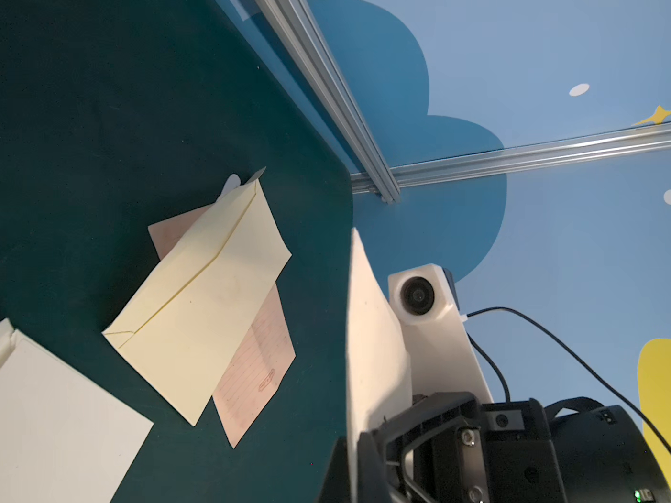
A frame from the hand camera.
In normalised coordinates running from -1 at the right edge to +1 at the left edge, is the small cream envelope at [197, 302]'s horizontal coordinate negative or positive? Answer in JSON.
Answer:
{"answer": "positive"}
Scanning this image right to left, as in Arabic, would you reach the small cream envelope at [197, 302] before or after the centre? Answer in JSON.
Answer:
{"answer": "after"}
